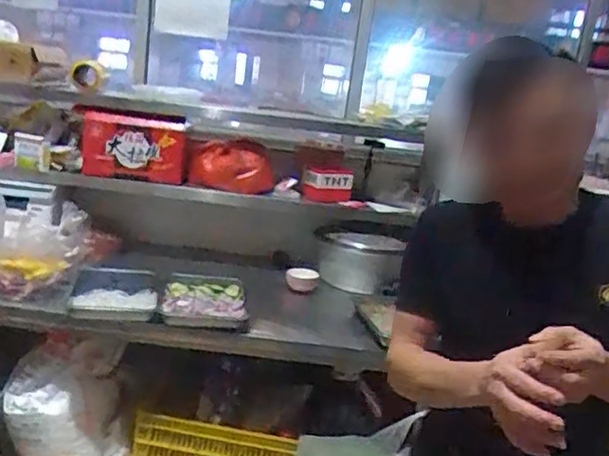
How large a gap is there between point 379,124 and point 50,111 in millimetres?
1089

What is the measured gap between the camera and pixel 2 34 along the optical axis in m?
2.051

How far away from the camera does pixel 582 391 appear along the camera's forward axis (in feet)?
2.516

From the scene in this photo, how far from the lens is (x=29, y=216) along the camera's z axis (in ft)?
6.412

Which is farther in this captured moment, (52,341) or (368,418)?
(368,418)

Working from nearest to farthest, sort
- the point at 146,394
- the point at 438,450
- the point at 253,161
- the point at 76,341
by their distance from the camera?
the point at 438,450 < the point at 76,341 < the point at 146,394 < the point at 253,161

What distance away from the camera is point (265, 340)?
171.7cm

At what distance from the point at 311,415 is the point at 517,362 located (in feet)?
4.039

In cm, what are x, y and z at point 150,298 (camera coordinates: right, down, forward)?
(-42.9, 19.6, 169.7)

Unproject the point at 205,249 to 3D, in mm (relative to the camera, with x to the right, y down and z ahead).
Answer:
(-365, 78, 2250)

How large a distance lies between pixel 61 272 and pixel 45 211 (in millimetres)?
299

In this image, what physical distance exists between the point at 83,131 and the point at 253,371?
0.954 meters

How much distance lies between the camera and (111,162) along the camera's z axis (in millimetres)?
1983

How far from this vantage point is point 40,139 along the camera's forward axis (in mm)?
1951

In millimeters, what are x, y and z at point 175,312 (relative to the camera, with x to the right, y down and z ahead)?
(-349, 230, 1657)

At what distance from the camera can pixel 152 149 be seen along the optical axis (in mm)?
1975

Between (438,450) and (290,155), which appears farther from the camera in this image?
(290,155)

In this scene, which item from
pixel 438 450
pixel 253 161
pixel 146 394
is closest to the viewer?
pixel 438 450

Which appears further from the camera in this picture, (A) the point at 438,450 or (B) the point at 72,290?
(B) the point at 72,290

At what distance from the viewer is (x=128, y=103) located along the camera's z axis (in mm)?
1933

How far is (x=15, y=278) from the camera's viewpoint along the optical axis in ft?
5.294

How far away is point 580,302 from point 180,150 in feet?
4.523

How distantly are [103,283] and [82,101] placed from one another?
60.9cm
